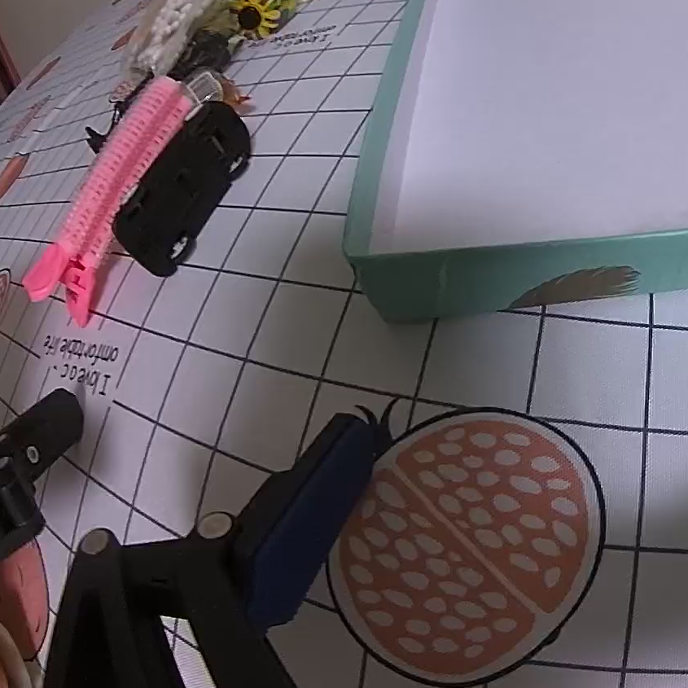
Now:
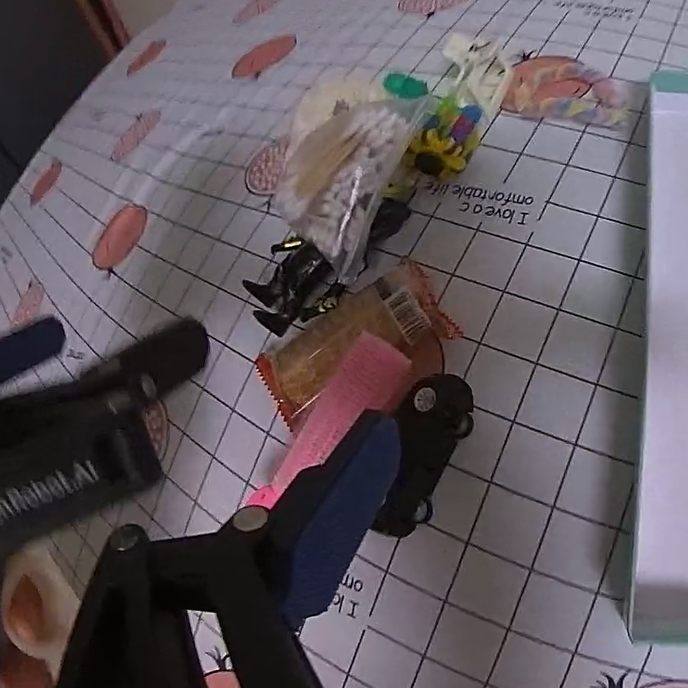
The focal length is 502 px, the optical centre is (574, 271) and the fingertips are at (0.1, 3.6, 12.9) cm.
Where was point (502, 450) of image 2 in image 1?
[271, 179]
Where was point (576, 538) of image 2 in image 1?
[331, 236]
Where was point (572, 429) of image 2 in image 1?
[342, 145]
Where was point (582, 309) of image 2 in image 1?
[364, 70]
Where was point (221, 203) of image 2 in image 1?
[87, 119]
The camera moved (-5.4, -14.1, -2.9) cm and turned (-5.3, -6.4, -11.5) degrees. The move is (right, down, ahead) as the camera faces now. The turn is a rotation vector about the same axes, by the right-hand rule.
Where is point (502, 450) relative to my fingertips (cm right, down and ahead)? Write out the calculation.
In image 1: (271, 179)
Lens distortion: too large to triangulate
Depth by eye ≈ 19.4 cm
Right of the camera ≈ -3.0 cm
Down from the camera ≈ 7.3 cm
Offset = (right, down, depth) − fingertips = (-3.0, 7.3, 19.4) − (0.1, 3.6, 12.9) = (-3.1, 3.7, 6.5) cm
Between the fingers? no
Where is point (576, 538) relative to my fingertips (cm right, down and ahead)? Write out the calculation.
In image 1: (331, 236)
Lens distortion: too large to triangulate
Depth by eye ≈ 17.7 cm
Right of the camera ≈ 0.0 cm
Down from the camera ≈ 10.5 cm
Offset = (right, down, depth) − fingertips = (0.0, 10.5, 17.7) − (0.1, 3.6, 12.9) = (-0.1, 6.9, 4.8) cm
Between the fingers? no
